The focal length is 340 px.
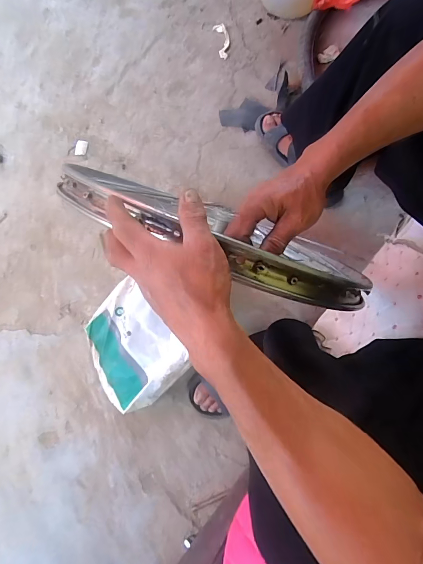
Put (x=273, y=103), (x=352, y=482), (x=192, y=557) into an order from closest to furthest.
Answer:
(x=352, y=482), (x=192, y=557), (x=273, y=103)

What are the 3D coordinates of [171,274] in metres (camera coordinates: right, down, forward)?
(-0.031, -0.010, 0.277)

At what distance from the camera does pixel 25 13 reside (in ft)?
2.858

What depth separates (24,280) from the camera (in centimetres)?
87.7

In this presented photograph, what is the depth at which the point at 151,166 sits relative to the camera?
0.823 m

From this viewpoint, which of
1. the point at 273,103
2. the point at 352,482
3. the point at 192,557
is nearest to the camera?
the point at 352,482

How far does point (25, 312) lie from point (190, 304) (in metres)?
0.736

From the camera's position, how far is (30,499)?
882mm

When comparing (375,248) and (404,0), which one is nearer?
(404,0)

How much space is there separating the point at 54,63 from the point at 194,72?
379 mm

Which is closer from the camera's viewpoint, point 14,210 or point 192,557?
point 192,557

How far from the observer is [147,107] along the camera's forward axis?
0.832 m

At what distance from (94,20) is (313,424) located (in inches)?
42.25

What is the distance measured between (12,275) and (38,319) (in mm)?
132

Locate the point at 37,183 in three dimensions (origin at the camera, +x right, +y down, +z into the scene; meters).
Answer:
(-0.437, -0.262, 0.857)

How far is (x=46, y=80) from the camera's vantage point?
33.81 inches

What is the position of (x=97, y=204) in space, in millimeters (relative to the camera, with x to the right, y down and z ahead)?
(-123, -91, 371)

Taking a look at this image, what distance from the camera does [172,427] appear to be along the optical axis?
0.852 meters

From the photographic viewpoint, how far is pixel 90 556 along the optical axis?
0.898 meters

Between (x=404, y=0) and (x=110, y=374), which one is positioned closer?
(x=404, y=0)

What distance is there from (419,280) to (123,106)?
0.798 m

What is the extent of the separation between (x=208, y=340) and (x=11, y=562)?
0.927 meters

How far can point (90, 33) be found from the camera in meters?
0.851
